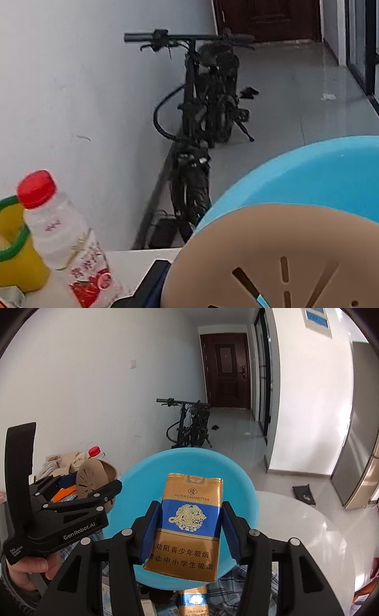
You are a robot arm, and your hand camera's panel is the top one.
measured depth of pixel (157, 224) ... 161 centimeters
pixel (101, 242) distance from lens ... 122 centimeters
pixel (138, 206) distance from viewpoint ... 158 centimeters
